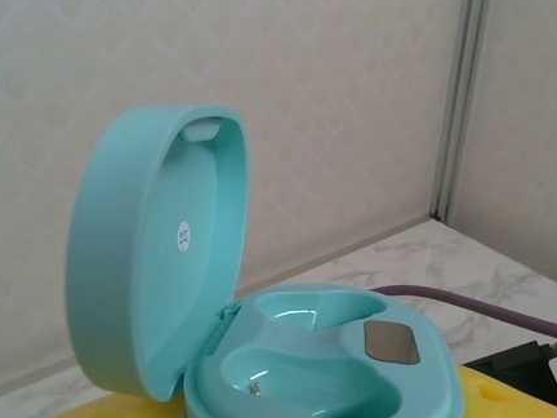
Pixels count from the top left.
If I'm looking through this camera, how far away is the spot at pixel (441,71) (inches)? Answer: The spot at pixel (441,71) sits about 34.2 in away.
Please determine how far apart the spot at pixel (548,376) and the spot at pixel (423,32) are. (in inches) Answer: It comes to 27.6 in.
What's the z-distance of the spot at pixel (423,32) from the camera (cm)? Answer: Roughly 80.5 cm from the viewpoint.
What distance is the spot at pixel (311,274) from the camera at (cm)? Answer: Depth: 80.0 cm.
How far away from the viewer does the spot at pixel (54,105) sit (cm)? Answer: The depth is 53.7 cm.
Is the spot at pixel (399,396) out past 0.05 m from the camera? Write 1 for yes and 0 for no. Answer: 1
